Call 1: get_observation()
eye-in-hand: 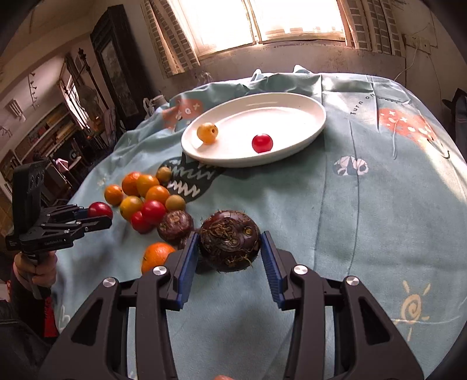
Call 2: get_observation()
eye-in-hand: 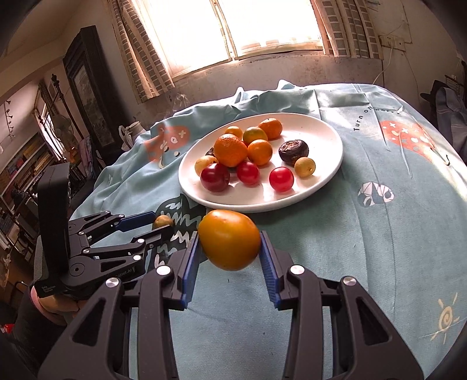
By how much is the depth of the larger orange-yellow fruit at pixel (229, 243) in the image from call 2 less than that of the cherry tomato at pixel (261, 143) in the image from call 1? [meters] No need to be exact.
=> 0.13 m
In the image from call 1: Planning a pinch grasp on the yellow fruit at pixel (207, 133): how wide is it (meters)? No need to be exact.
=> 0.04 m
